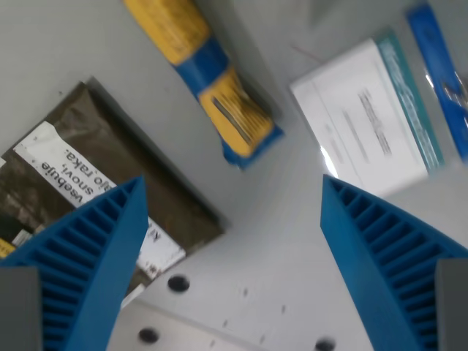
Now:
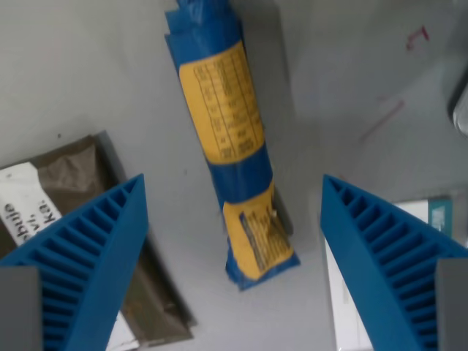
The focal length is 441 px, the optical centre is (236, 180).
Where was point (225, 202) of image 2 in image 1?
[198, 94]
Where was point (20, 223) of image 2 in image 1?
[58, 176]
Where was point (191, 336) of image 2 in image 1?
[222, 231]
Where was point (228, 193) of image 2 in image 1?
[196, 84]
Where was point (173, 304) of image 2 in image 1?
[197, 206]
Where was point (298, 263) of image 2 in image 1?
[281, 132]
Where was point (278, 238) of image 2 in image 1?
[254, 113]
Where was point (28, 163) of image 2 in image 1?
[45, 122]
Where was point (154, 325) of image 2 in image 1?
[190, 230]
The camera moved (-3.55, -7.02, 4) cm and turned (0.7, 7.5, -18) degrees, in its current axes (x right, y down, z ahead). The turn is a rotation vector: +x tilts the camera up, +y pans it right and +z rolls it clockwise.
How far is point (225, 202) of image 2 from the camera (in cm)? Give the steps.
Match in image 1: (198, 94)
Lens distortion: small
With the camera's turn undone = (198, 94) rotated by (-0.7, -7.5, 18) degrees = (168, 81)
Disparity in y = 81 - 202 = -121 px
Pixels from centre = 81 - 180 = -99 px
Depth = (focal length · move down - pixels from centre · move ahead) / disparity = (441 · (-7.02) - (-99) · 4) / (-121) = (-3095.82 - (-396)) / (-121) = -2699.82 / (-121) = 22.3 cm
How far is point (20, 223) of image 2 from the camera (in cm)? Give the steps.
Match in image 1: (58, 176)
Lens distortion: small
With the camera's turn undone = (58, 176) rotated by (-0.7, -7.5, 18) degrees = (-2, 114)
Disparity in y = 114 - 223 = -109 px
Pixels from centre = 114 - 180 = -66 px
Depth = (focal length · move down - pixels from centre · move ahead) / disparity = (441 · (-7.02) - (-66) · 4) / (-109) = (-3095.82 - (-264)) / (-109) = -2831.82 / (-109) = 26.0 cm
